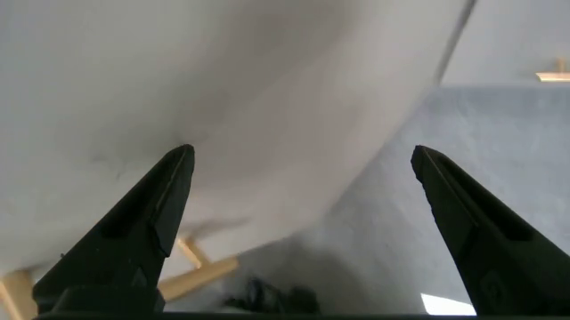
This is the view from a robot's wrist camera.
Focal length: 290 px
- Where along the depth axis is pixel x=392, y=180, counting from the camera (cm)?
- Its depth is about 68.4 centimetres.
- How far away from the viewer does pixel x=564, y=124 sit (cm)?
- Roughly 58.6 centimetres from the viewpoint.
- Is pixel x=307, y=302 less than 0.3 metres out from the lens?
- no
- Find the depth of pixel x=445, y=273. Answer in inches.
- About 24.3 inches from the camera.
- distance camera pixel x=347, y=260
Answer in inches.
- Somewhere near 27.2 inches.
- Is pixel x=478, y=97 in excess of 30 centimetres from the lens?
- yes
